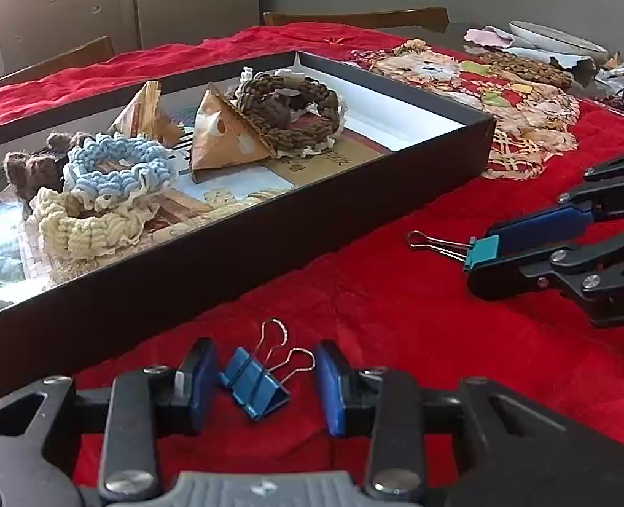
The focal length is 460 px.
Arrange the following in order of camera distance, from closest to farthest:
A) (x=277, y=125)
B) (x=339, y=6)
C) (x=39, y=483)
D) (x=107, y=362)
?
(x=39, y=483) < (x=107, y=362) < (x=277, y=125) < (x=339, y=6)

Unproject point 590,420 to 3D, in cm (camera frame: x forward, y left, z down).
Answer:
(14.0, -10.6, 6.2)

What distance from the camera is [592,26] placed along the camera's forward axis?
2.491ft

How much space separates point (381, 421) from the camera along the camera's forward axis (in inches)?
3.21

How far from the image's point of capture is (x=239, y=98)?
28.7cm

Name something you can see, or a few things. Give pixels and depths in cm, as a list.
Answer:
- box [209, 273]: 17.8 cm
- blue clip [256, 388]: 14.8 cm

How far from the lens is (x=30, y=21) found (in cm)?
99.1

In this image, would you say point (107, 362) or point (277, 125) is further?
point (277, 125)

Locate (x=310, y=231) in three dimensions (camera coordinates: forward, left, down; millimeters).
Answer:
(205, 1, -10)

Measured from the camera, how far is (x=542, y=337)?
0.178 metres

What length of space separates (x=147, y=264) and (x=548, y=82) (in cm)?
60.6

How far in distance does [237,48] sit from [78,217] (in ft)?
1.377

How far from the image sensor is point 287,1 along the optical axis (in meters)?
1.439

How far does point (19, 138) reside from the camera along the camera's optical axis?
27.7cm

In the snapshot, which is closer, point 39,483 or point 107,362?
point 39,483

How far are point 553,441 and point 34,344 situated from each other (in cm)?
15.8

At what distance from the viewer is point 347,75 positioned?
36.8 cm

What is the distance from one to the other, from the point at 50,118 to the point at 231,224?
0.217 meters
